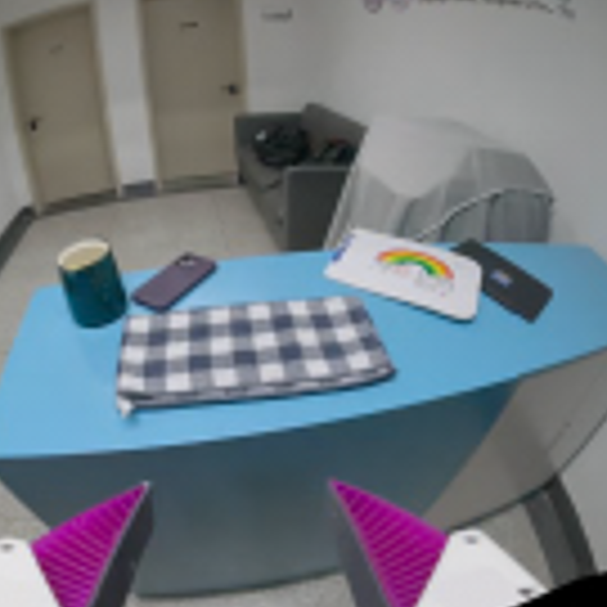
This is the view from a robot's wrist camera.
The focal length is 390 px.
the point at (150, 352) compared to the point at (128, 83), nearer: point at (150, 352)
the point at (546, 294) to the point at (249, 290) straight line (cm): 64
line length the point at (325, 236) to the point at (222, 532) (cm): 175
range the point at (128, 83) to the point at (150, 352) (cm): 335
